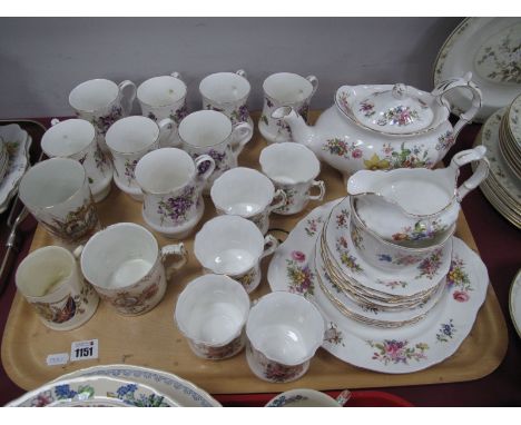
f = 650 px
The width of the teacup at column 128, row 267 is 9.5 cm.
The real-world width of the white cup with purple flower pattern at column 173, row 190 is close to 7.1 cm.
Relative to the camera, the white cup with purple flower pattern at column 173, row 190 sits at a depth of 72.2 cm.
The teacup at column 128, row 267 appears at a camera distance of 75.8 cm.
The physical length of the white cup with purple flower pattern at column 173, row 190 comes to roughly 10.4 cm.
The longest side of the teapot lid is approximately 11.2 cm.
